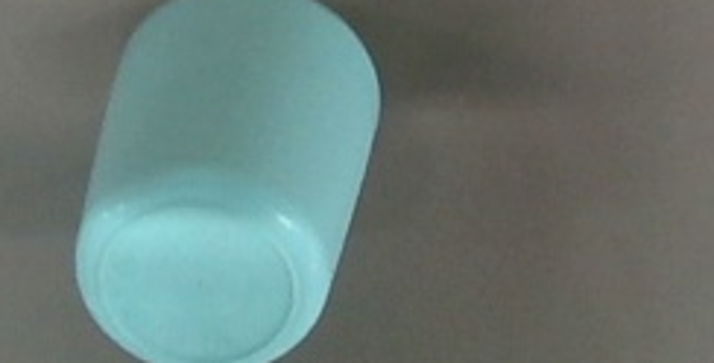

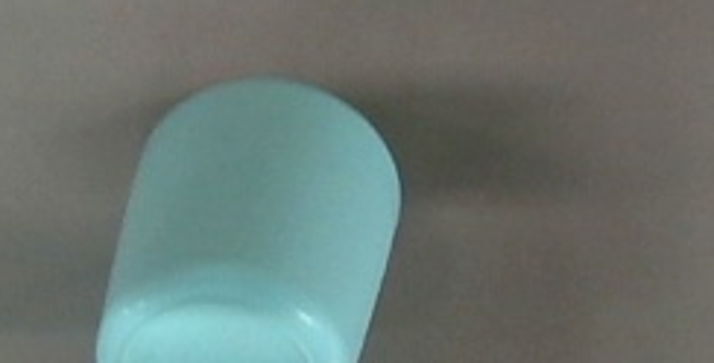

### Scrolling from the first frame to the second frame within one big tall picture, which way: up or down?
up

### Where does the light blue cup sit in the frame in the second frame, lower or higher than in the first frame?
lower

